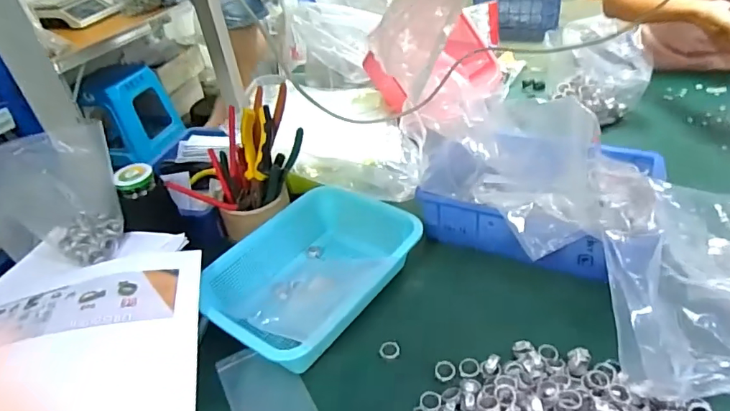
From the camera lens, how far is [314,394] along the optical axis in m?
0.537

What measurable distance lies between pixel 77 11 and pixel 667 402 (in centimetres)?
215.3

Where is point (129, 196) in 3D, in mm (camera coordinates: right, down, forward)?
(-296, -11, 610)

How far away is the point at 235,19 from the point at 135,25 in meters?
0.711

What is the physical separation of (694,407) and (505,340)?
0.600 feet

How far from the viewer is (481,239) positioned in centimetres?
66.1

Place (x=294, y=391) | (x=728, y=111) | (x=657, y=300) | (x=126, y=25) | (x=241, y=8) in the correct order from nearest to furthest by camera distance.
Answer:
(x=657, y=300)
(x=294, y=391)
(x=728, y=111)
(x=241, y=8)
(x=126, y=25)

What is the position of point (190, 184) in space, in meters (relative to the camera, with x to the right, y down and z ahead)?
(-0.265, -0.032, 0.736)

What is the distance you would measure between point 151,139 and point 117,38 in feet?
1.499

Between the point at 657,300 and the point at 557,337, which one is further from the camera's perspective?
the point at 557,337

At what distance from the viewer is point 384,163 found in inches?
29.42

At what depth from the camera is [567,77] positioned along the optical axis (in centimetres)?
94.9

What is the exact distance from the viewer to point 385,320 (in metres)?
0.596

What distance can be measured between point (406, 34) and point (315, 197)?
0.368 meters

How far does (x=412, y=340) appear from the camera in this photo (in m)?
0.570

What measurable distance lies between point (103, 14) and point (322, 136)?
170.8cm

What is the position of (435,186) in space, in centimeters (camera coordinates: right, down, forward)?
(9.7, -2.6, 66.8)

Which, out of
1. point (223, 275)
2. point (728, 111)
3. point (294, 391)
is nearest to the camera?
point (294, 391)

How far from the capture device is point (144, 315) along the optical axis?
52.5 cm

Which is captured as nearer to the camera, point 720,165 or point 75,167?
point 75,167

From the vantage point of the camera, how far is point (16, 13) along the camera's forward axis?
1.623 ft

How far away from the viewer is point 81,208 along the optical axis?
1.910 ft
